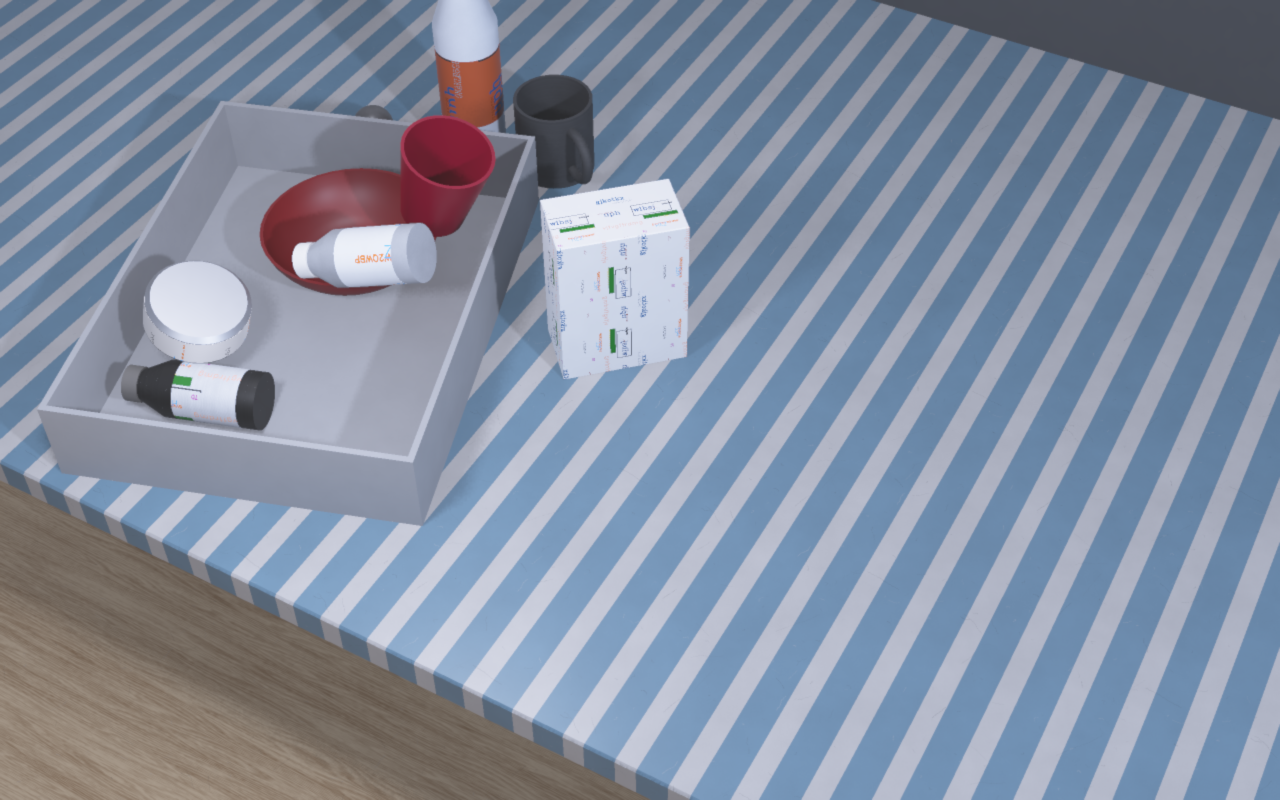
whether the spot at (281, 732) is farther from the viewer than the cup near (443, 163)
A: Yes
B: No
A
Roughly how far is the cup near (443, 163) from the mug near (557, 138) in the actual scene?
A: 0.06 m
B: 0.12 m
B
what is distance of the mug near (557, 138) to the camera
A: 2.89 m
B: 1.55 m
B
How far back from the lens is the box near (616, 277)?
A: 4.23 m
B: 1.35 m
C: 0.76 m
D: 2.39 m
B
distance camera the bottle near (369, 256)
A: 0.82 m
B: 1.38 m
B
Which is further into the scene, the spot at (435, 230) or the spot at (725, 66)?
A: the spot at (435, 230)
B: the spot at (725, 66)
B
